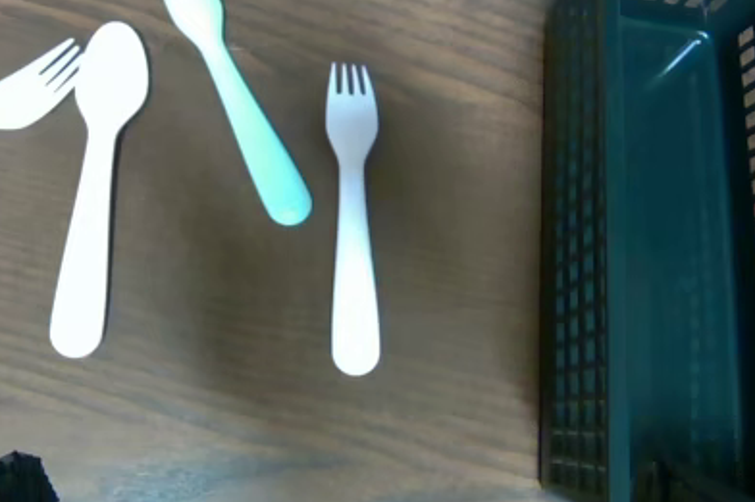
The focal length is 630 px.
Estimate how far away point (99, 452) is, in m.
0.268
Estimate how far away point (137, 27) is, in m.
0.316
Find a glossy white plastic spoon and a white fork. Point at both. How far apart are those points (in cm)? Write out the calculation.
Glossy white plastic spoon: pixel (112, 79), depth ≈ 30.4 cm
White fork: pixel (353, 122), depth ≈ 31.5 cm
Difference across the image ≈ 11.9 cm
Depth difference = 31.5 − 30.4 = 1.1 cm
Total distance = √(difference across the image² + depth difference²) = √(11.9² + 1.1²) = 12.0 cm
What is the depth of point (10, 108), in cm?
29.6
